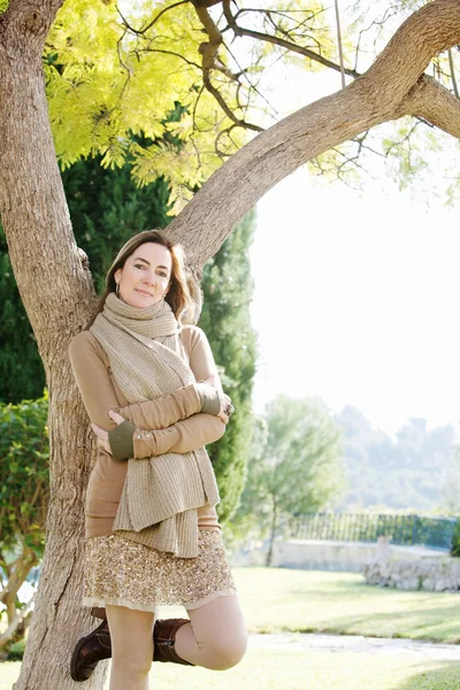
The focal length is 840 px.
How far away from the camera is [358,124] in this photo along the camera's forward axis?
398cm

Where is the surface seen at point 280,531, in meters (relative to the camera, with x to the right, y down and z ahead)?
(1.49, 5.58, 25.17)

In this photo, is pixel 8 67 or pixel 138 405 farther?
pixel 8 67

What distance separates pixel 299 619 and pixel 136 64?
5.43m

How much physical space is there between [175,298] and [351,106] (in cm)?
147

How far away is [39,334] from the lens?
3.46 m

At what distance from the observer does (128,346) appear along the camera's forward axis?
276cm

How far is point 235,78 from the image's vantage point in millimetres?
5480

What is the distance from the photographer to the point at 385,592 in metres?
10.6

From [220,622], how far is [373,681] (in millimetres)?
2504

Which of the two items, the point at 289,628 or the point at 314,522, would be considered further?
the point at 314,522

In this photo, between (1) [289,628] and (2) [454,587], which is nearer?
(1) [289,628]

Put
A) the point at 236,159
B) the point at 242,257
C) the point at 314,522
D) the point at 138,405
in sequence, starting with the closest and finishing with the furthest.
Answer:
the point at 138,405 → the point at 236,159 → the point at 242,257 → the point at 314,522

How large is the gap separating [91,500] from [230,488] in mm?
7111

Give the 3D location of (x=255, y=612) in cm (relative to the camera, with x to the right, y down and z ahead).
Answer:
(27, 275, 867)

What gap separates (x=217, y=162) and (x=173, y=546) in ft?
11.4

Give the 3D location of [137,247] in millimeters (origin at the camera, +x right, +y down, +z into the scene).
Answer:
(-320, -336, 2918)

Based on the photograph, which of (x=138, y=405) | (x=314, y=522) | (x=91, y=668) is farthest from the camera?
(x=314, y=522)

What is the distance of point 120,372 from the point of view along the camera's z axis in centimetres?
271

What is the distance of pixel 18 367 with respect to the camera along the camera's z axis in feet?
27.5

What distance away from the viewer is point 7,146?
3.39 m

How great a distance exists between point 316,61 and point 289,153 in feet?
5.90

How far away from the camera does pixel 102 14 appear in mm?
4883
